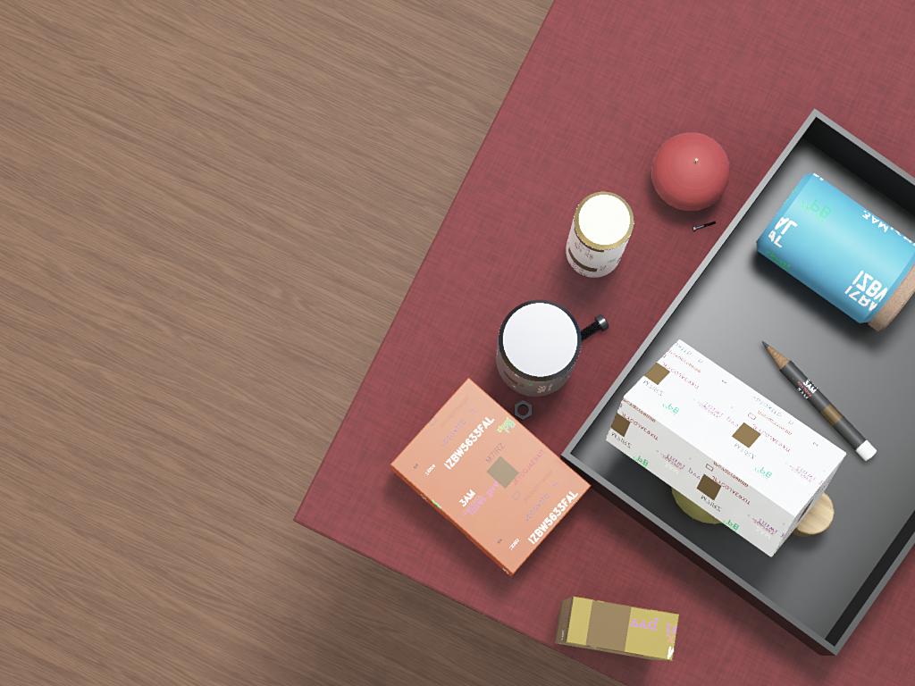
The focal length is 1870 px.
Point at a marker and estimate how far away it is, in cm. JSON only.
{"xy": [822, 405], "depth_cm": 175.0}
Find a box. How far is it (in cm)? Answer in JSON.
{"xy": [725, 447], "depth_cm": 160.3}
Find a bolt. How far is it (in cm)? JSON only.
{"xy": [594, 327], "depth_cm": 176.6}
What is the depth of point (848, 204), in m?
1.716
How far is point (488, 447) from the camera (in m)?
1.697
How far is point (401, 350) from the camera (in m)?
1.775
